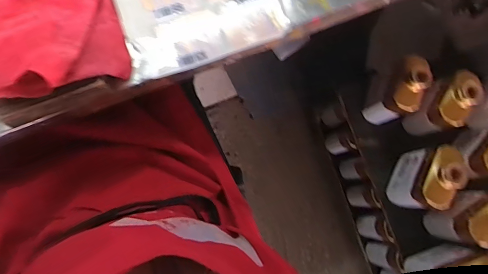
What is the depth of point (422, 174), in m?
0.692
